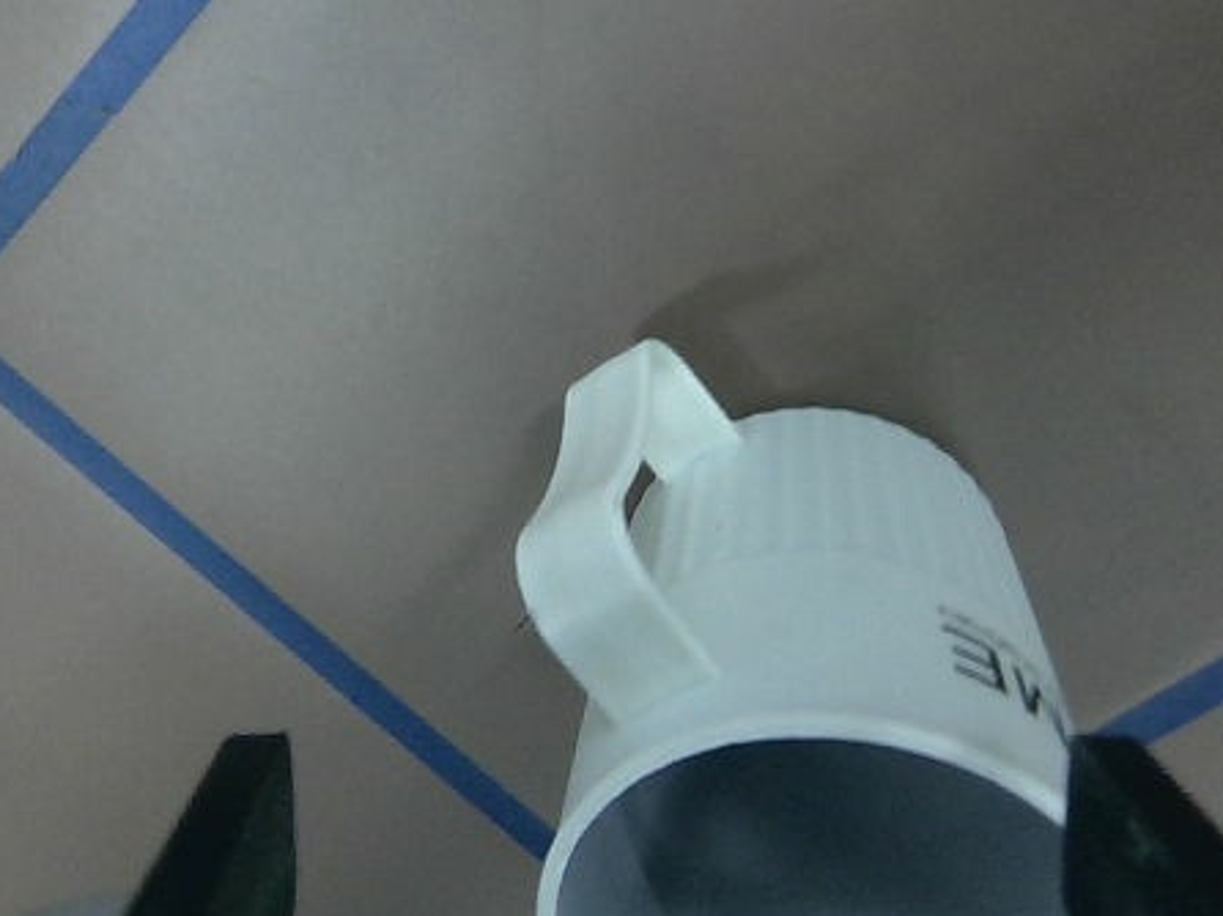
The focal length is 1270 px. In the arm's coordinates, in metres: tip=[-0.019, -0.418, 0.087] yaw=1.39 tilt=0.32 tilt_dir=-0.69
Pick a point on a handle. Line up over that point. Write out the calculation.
Handle: pixel (618, 541)
Spot straight below the gripper: (676, 704)
Gap right in the image ≈ -0.008 m
Gap up in the image ≈ 0.021 m
Image right, in the arm's axes = (cos(yaw), sin(yaw)) = (cos(1.39), sin(1.39)) = (0.180, 0.984)
Image up, in the arm's axes = (-sin(yaw), cos(yaw)) = (-0.984, 0.180)
Move = gap right · image right + gap up · image up = -0.008 · (0.180, 0.984) + 0.021 · (-0.984, 0.180) = (-0.022, -0.004) m
New position = tip + move = (-0.019, -0.418) + (-0.022, -0.004) = (-0.041, -0.422) m
Length of the move = √((-0.022)² + (-0.004)²) = 0.022 m
Already lined up (within 0.02 m)? 0.022 ≥ 0.02, so no
